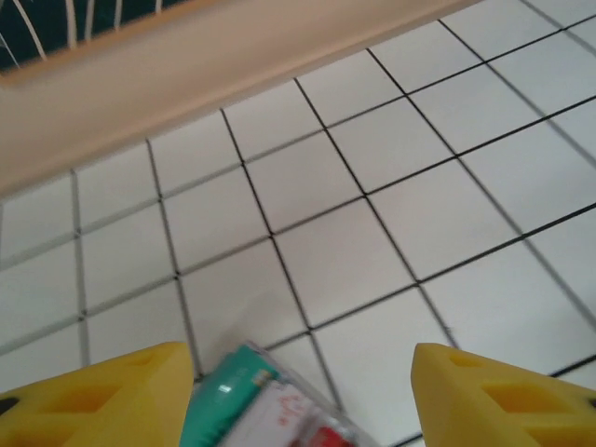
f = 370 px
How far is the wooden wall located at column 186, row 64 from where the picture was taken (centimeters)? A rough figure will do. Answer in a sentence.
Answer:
The z-distance from the camera to the wooden wall located at column 186, row 64 is 44cm.
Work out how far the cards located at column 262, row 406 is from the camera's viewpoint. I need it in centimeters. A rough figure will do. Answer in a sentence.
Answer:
In camera coordinates, the cards located at column 262, row 406 has a depth of 23cm.
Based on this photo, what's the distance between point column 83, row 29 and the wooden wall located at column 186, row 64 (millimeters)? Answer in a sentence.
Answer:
Going straight from point column 83, row 29 to the wooden wall located at column 186, row 64 covers 108mm.
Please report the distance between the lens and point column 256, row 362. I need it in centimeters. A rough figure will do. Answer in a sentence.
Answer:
From the lens, point column 256, row 362 is about 24cm away.
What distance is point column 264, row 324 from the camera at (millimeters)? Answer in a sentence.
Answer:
The range from the camera to point column 264, row 324 is 318mm.
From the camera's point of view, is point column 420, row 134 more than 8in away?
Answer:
yes
